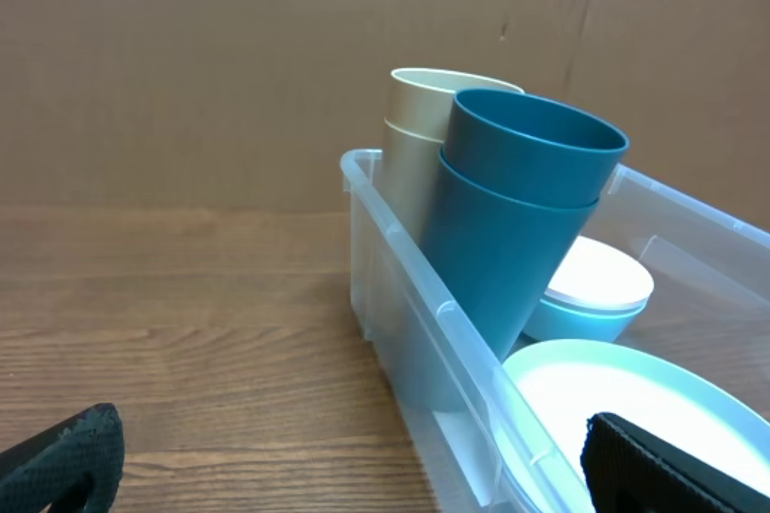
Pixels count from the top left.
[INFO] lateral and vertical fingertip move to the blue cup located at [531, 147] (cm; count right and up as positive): [+8, +3]
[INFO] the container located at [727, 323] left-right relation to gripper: right
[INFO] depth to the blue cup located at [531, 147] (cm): 21
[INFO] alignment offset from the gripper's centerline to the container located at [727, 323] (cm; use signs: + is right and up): [+28, -12]
